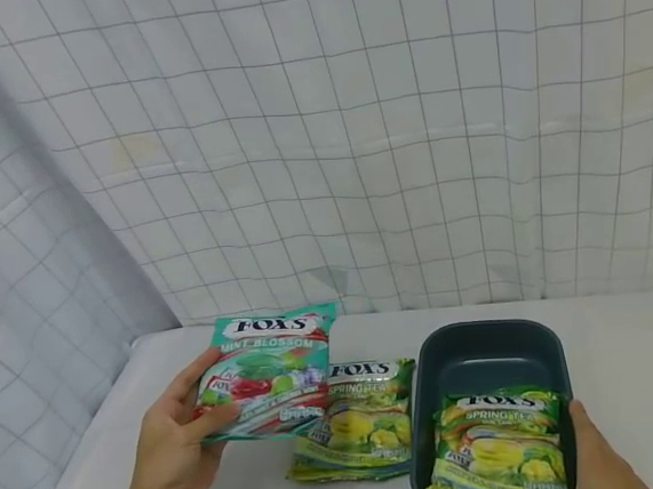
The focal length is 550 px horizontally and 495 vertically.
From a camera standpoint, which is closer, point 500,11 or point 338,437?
point 500,11

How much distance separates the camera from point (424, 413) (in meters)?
0.618

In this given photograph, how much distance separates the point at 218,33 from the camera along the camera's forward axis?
1.817ft

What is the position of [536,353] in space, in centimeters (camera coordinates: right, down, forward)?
(24.5, 14.2, 62.5)

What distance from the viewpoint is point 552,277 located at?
2.346 feet

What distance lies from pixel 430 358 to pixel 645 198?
334mm

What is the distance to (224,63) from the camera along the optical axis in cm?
57.3

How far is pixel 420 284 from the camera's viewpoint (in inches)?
30.05

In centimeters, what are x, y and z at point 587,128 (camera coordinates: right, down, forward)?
(28.0, -13.8, 54.2)

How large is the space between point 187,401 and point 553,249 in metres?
0.462

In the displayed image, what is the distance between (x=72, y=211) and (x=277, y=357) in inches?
14.41

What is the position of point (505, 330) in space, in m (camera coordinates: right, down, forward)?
(0.209, 0.113, 0.627)

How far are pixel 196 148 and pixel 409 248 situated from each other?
0.293 m

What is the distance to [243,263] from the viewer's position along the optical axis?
777 millimetres

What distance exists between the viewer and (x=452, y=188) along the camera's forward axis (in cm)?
64.7

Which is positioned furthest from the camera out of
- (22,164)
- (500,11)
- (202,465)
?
(22,164)

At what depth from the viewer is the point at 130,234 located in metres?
0.752

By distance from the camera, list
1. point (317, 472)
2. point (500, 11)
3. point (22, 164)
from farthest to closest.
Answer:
point (22, 164) → point (317, 472) → point (500, 11)

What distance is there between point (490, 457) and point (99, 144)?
562 mm

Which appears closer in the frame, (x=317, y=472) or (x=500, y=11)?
(x=500, y=11)

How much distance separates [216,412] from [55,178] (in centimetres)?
39.1

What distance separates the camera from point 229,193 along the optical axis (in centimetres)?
69.9
